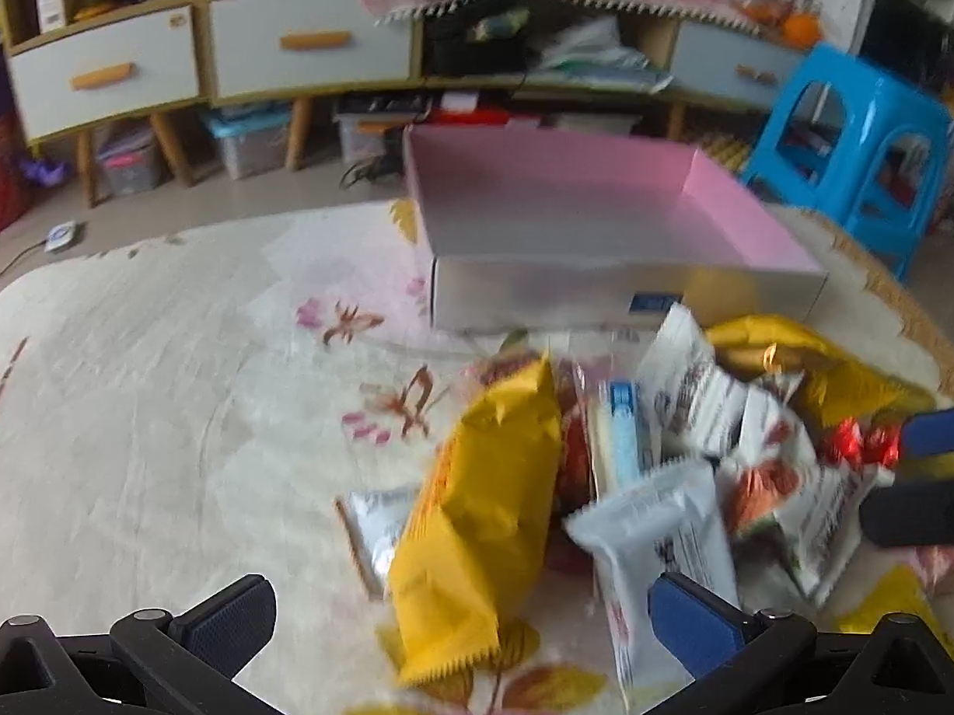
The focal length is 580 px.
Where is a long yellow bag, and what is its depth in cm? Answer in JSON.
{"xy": [467, 561], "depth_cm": 16.5}
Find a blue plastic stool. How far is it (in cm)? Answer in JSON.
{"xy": [835, 183], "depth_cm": 89.8}
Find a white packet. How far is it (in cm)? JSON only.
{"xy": [662, 523], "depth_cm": 19.2}
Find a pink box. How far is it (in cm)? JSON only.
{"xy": [541, 228], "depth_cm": 38.7}
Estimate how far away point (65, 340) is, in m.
0.291
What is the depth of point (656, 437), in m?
0.223
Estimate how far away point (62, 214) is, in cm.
94.7
